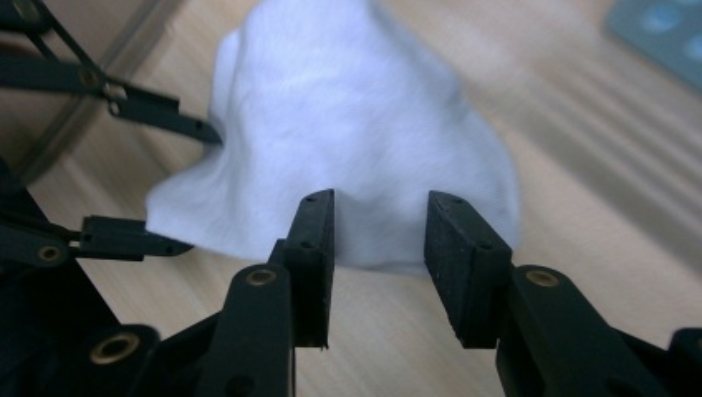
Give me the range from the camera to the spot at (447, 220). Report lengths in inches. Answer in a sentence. The camera is 3.4 inches from the spot at (447, 220).
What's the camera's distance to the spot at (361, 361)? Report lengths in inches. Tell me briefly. 5.7 inches from the camera.
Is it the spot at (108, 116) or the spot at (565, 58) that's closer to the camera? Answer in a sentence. The spot at (565, 58) is nearer.
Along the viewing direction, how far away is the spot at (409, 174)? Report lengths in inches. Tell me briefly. 4.6 inches from the camera.
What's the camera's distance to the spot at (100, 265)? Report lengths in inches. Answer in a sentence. It's roughly 7.2 inches from the lens.
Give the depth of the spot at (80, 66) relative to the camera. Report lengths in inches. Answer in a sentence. The depth is 4.6 inches.
